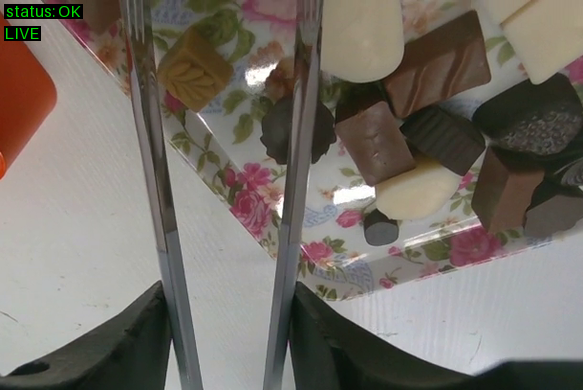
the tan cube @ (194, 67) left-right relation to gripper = left
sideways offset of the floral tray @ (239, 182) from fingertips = right by 4 mm
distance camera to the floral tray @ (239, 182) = 199 mm
